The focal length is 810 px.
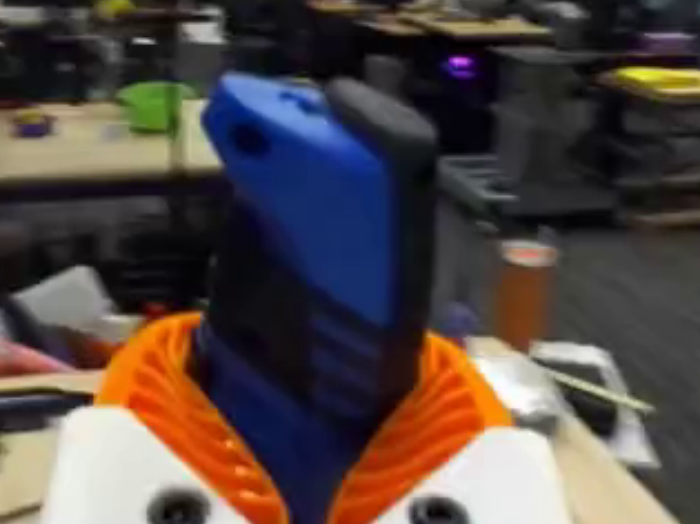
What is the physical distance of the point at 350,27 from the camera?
19.453 feet

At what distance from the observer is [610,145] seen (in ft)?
15.095

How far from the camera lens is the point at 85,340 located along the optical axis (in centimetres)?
121.9

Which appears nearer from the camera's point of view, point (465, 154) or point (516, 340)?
point (516, 340)

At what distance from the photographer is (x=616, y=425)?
1.454 m

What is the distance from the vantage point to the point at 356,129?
15.2cm

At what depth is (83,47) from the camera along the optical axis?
15.679ft

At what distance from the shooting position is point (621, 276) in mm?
3903

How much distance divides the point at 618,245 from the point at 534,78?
0.958 metres

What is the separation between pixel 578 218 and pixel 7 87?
294.0cm

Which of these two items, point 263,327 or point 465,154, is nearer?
point 263,327

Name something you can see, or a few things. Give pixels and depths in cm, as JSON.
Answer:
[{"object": "screwdriver", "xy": [316, 245], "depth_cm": 15.6}]

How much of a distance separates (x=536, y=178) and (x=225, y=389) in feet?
14.653

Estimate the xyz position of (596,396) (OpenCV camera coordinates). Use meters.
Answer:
(0.434, 0.240, 1.475)

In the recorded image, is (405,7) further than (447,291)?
Yes

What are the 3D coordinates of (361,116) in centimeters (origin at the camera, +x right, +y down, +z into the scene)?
(0.2, -2.7, 15.2)

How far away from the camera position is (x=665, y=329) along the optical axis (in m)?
3.416

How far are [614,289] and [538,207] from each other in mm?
659
